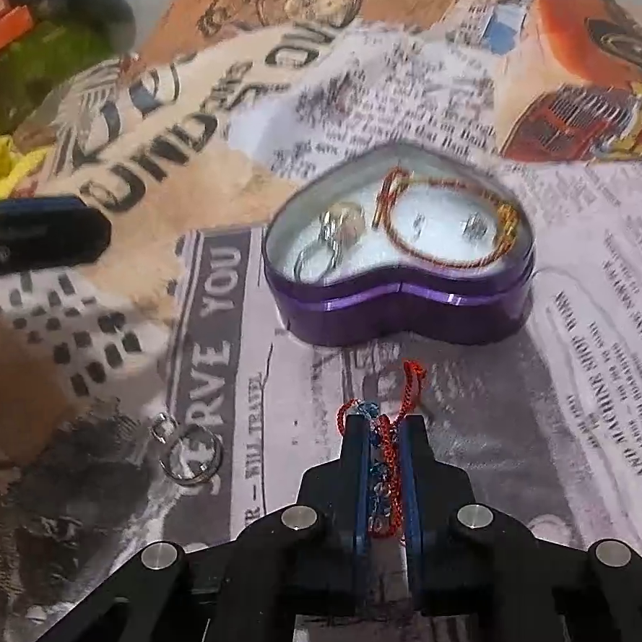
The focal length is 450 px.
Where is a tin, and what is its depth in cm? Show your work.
Location: (405, 313)
Edges: (263, 245), (533, 240)
Size in pixels = sqrt((533 - 263)^2 + (245 - 240)^2) = 270 px
True size: about 9.9 cm
Depth = focal length * true size / size in pixels = 450 * 9.9 / 270 = 16.5 cm
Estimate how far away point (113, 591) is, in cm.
5.4
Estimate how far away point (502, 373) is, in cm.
15.0
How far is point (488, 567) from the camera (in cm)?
6.7
